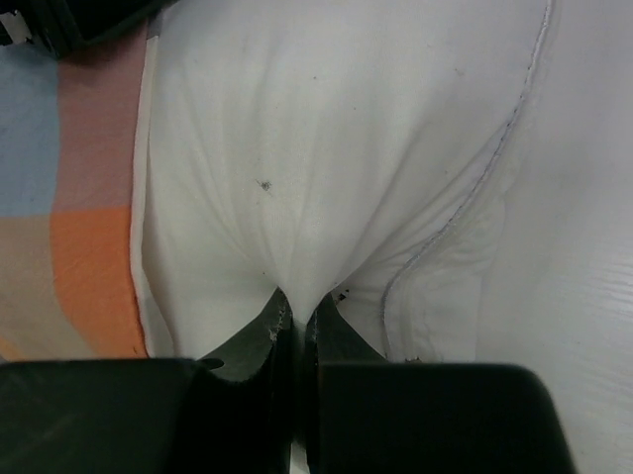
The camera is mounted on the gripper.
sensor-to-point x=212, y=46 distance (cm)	15.0
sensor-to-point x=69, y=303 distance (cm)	15.5
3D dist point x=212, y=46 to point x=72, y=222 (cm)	9.0
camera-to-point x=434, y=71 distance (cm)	13.6
